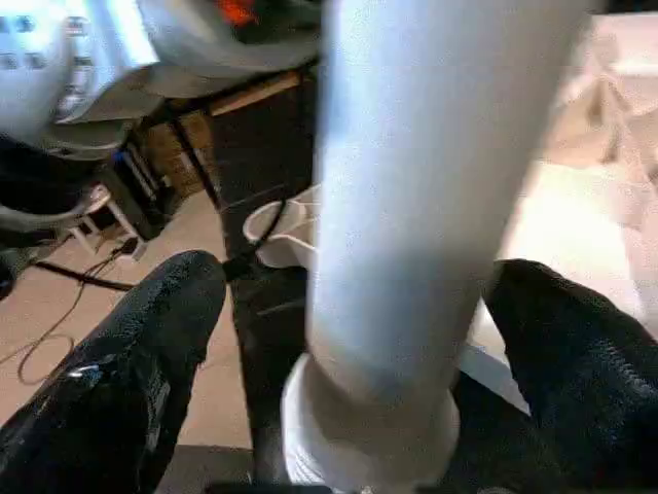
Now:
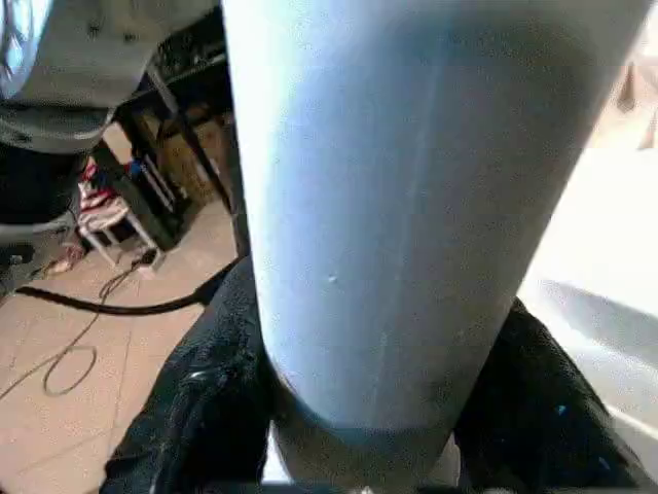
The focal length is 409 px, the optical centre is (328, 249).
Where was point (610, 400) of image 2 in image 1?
hidden
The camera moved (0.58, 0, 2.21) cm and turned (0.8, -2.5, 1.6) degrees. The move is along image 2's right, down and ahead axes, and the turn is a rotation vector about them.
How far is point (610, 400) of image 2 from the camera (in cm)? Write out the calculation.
Match in image 1: hidden, so can't triangulate
Depth ≈ 17.6 cm
